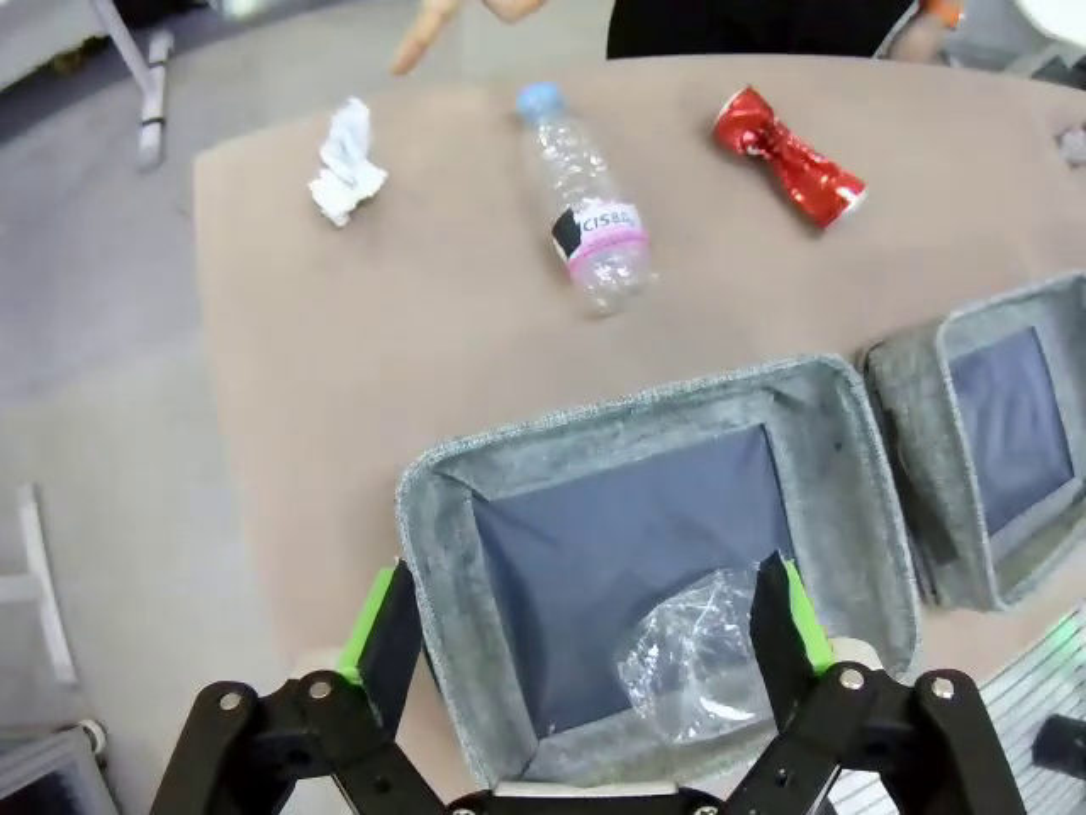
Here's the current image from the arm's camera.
8 centimeters of clearance, enough for the bottle seen at column 598, row 230? (Y/N) -> Y.
